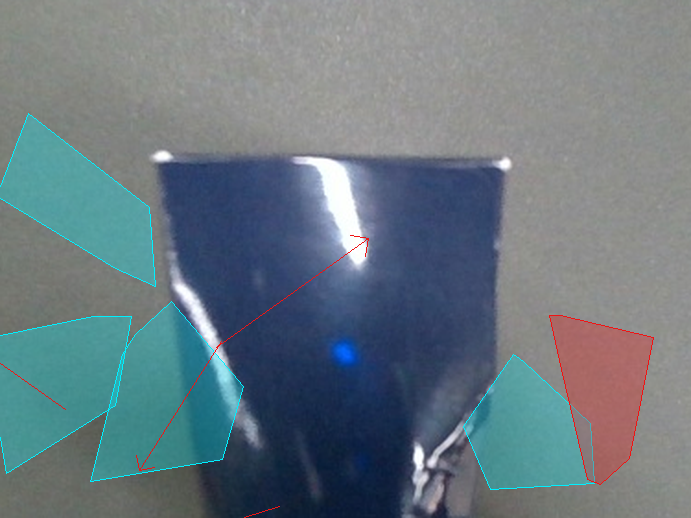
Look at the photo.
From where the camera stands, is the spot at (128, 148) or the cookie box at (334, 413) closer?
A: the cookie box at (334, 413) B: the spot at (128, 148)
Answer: A
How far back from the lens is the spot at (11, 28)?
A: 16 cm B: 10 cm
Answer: A
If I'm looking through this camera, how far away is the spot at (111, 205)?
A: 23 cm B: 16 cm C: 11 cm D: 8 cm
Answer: B
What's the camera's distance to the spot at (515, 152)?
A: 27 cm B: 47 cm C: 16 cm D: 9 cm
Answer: C
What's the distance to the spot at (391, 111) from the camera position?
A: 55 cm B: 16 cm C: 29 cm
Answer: B
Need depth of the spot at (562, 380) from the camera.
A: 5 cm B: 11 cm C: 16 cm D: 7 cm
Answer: C
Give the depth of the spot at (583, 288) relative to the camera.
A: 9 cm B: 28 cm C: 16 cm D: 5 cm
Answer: C
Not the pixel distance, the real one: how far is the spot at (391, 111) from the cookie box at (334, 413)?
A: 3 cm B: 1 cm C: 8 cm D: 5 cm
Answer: C
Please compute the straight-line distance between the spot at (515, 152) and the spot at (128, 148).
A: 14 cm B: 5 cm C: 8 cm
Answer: C
